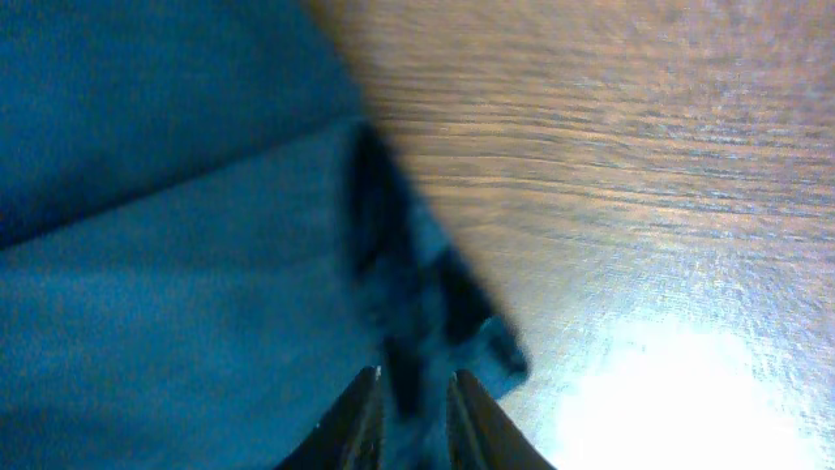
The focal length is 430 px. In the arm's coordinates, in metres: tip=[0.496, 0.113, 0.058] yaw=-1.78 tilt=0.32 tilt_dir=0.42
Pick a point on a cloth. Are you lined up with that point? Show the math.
Cloth: pixel (198, 291)
Where the gripper would land: (446, 302)
Gap right in the picture ~ -0.096 m
Gap up in the picture ~ -0.001 m
Picture right, in the arm's axes = (cos(yaw), sin(yaw)) = (cos(-1.78), sin(-1.78)) = (-0.208, -0.978)
Picture up, in the arm's axes = (-sin(yaw), cos(yaw)) = (0.978, -0.208)
Move = gap right * picture right + gap up * picture up = -0.096 * (-0.208, -0.978) + (-0.001) * (0.978, -0.208) = (0.019, 0.094) m
Target = tip + move = (0.496, 0.113) + (0.019, 0.094) = (0.515, 0.207) m
Length of the move = sqrt(0.019**2 + 0.094**2) = 0.096 m
Lined up (within 0.02 m)? 0.096 >= 0.02, so no
